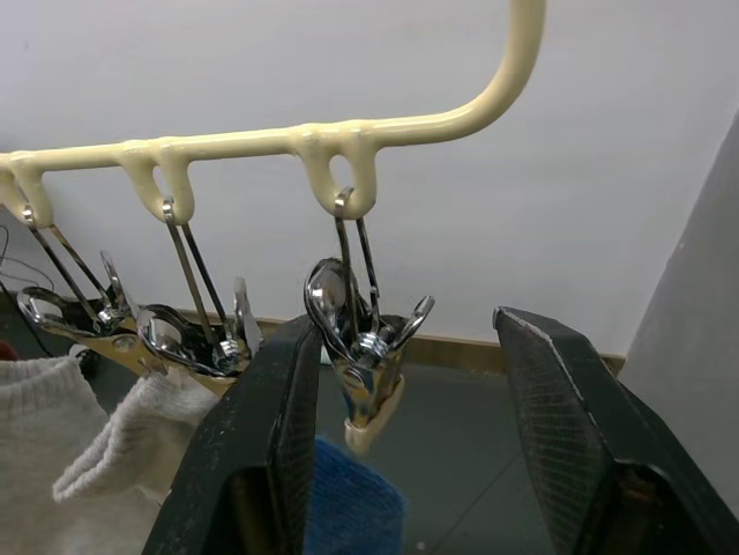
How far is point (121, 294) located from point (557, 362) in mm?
170

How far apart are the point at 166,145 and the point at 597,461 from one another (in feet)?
0.448

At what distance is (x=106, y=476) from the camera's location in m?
0.176

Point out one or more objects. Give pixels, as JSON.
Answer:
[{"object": "end clip", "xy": [359, 346]}]

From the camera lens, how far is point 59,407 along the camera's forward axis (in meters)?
0.211

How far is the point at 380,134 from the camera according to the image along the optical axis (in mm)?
125

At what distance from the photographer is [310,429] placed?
0.081 meters

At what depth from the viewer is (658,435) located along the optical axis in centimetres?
6.3

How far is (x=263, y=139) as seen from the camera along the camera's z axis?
134 millimetres

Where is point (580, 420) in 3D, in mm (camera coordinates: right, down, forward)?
(32, 21, 67)

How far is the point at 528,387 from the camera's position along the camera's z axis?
8.8 cm

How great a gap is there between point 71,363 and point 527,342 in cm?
21.7

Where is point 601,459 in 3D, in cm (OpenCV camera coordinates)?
(3.3, 2.5, 6.2)

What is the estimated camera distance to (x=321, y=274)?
0.129m
